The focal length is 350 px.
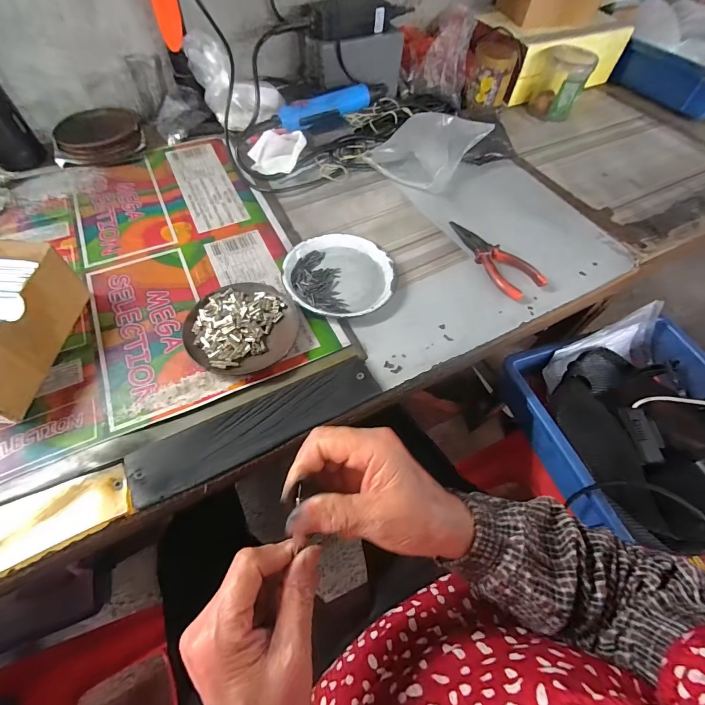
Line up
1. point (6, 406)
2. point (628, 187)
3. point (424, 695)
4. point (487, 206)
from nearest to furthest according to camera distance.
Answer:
point (424, 695)
point (6, 406)
point (487, 206)
point (628, 187)

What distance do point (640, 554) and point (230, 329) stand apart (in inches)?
15.87

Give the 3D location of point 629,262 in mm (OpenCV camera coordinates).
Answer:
(378, -123, 482)

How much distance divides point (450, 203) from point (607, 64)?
0.637m

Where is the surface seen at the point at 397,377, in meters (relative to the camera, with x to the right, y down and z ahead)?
(0.047, 0.026, 0.366)

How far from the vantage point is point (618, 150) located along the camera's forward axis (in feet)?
2.032

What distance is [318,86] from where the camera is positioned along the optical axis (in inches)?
24.96

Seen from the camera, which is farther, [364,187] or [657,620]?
[364,187]

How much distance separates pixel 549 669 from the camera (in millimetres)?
212

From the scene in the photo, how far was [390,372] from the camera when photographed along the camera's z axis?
0.369m

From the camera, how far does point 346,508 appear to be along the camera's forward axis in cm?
20.6

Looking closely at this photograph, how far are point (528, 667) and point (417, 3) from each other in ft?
3.113

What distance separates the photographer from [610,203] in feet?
1.829

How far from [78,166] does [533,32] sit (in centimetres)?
80.3

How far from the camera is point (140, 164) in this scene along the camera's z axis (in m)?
0.537

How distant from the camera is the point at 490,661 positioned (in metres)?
0.238

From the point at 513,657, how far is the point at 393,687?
0.091 metres

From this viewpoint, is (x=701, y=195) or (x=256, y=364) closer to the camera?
(x=256, y=364)

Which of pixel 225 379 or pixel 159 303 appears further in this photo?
pixel 159 303

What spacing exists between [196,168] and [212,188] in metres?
0.060

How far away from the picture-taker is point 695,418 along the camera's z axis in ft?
1.584

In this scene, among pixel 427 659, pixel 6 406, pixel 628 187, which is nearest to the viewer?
pixel 427 659

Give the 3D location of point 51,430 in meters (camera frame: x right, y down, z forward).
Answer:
(-0.269, 0.070, 0.315)
